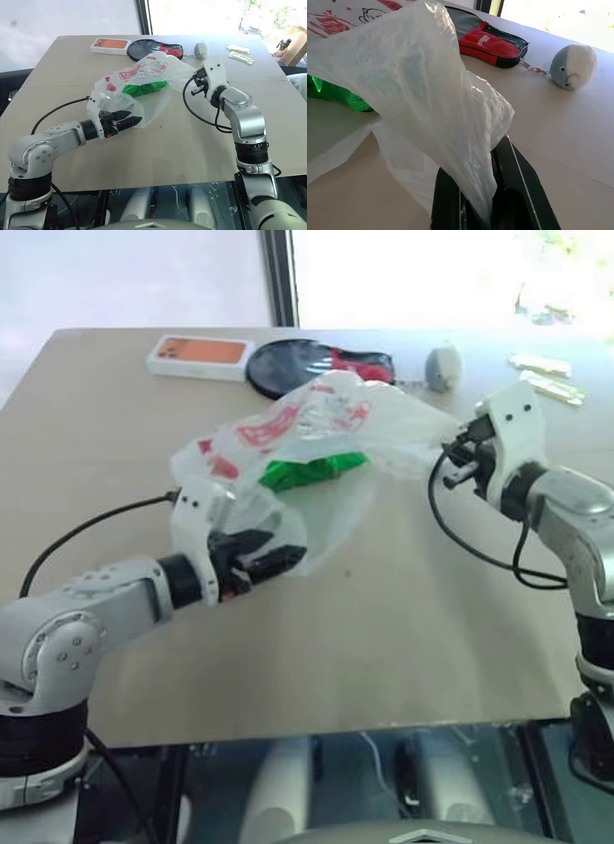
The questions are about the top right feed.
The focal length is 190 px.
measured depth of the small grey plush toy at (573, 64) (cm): 31.4
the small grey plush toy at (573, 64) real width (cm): 6.9
